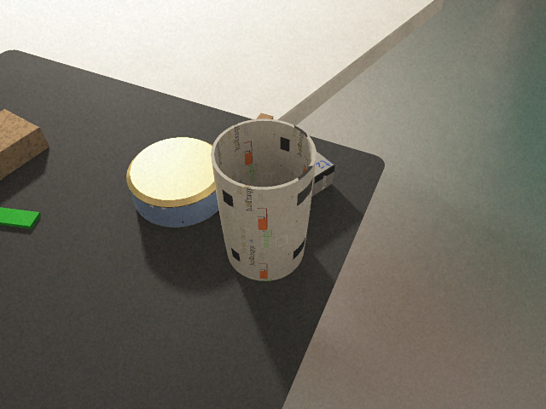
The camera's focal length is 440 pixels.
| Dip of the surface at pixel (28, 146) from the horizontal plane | 90° |
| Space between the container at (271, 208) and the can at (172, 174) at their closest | 2.2cm |
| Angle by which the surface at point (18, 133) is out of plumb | 90° |
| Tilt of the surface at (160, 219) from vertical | 0° |
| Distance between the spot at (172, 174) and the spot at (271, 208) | 13.0cm |
